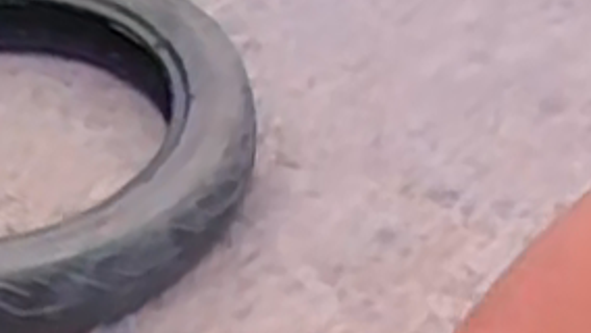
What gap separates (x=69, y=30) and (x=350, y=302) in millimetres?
308

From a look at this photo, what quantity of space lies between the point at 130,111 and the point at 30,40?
0.09 meters

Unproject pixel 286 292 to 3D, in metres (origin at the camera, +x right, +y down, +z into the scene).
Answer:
(-0.006, 0.080, 0.869)

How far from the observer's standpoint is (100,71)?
3.328ft

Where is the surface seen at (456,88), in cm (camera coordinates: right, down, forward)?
(12.1, -5.9, 103.9)

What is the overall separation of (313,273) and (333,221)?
0.170 feet

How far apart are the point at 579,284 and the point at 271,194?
555 millimetres

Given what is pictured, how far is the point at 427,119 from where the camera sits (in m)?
1.00

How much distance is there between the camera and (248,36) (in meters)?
1.08

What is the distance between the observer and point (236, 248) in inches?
34.89

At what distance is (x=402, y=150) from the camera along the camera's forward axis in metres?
0.98

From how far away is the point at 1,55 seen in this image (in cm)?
102.0

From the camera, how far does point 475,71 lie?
1.05 metres

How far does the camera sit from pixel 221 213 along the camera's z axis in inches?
33.55

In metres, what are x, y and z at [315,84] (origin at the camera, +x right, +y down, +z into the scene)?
(0.015, -0.063, 1.044)

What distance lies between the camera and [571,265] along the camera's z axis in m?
0.38
